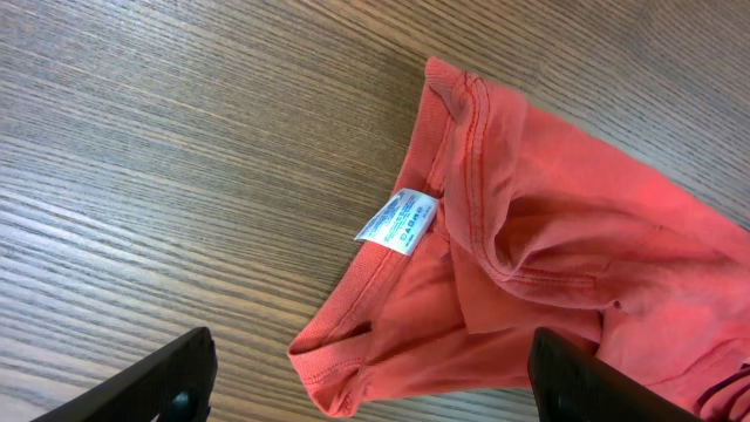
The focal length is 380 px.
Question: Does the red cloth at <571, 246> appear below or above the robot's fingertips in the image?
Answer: above

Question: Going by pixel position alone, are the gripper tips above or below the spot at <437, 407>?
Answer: above

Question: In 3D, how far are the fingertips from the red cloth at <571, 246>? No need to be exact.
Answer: ~14 cm

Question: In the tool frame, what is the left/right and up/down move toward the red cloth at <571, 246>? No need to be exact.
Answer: 10 cm right, 3 cm down

